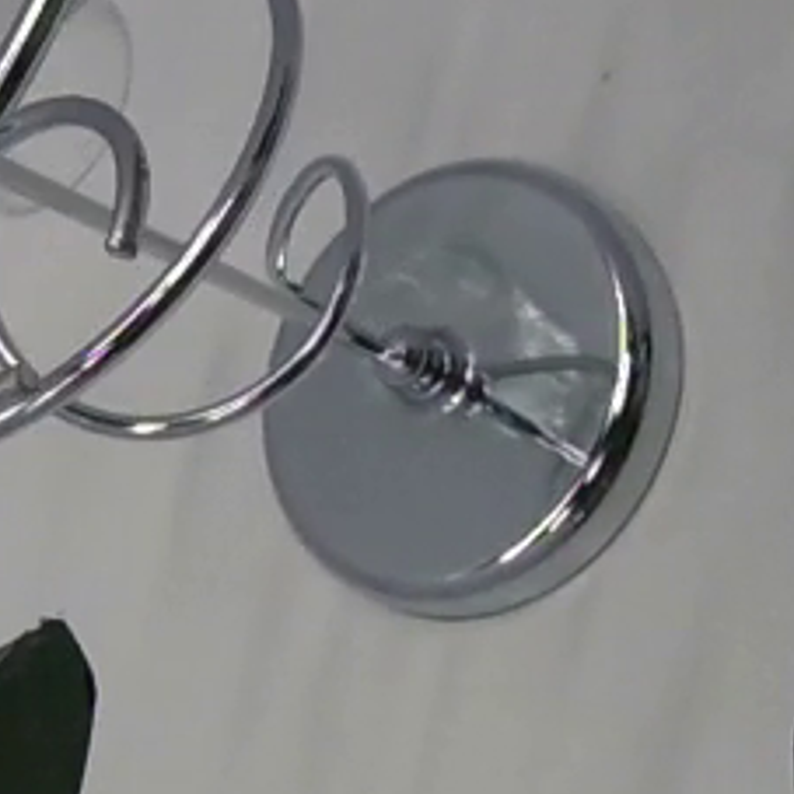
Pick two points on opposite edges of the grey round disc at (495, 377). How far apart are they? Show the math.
True span ≈ 13.9 cm
Endpoints: (381, 595), (591, 196)
Apparent span = √((591 - 381)² + (595 - 196)²) = 451 px
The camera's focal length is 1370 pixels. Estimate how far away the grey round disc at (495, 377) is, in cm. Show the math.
Distance = focal length × true span / apparent span = 1370 × 13.9 / 451 = 42.2 cm
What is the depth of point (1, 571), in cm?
54.7
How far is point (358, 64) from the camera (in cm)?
49.7
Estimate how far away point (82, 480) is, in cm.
53.4
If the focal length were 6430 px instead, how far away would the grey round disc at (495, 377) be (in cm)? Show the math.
Distance = focal length × true span / apparent span = 6430 × 13.9 / 451 = 198.2 cm
